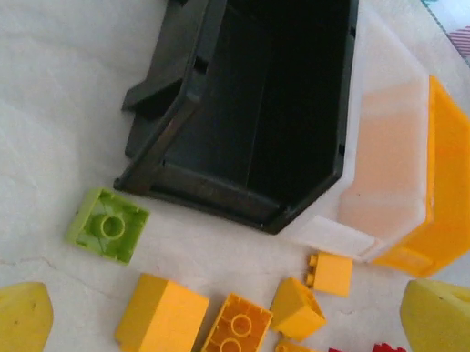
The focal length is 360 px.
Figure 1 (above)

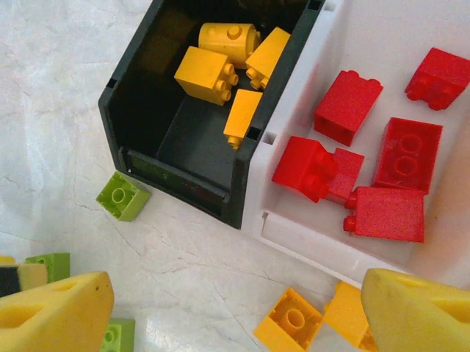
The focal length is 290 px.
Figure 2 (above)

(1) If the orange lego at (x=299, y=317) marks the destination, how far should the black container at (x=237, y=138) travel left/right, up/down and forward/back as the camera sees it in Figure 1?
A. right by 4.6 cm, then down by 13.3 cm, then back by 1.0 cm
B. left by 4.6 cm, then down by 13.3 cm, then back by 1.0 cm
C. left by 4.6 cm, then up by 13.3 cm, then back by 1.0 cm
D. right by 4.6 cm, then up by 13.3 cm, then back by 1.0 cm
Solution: A.
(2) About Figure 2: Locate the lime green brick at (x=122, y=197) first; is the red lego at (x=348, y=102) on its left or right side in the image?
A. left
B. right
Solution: B.
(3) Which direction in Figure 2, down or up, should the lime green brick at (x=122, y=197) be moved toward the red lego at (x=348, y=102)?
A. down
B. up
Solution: B.
